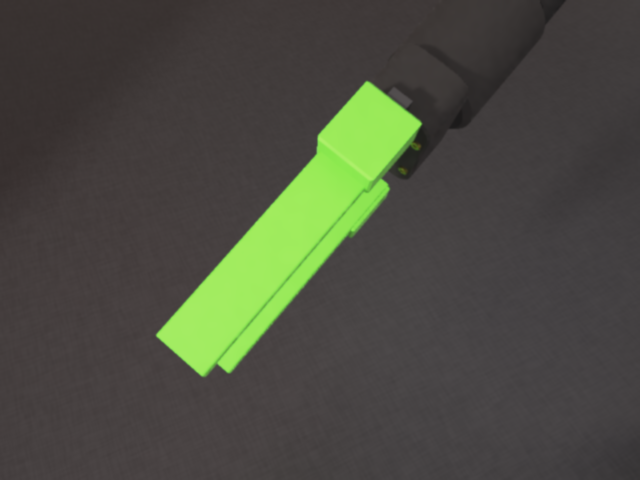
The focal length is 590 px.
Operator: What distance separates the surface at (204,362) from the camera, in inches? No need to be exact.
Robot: 8 inches
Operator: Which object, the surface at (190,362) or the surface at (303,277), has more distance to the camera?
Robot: the surface at (303,277)
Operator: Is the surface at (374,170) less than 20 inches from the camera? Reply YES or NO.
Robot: YES
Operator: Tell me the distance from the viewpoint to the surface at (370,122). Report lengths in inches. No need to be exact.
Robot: 9 inches
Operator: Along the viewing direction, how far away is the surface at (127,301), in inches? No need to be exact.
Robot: 24 inches
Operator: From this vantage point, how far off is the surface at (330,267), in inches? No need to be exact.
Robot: 25 inches
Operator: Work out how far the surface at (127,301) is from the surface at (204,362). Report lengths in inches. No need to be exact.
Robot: 17 inches
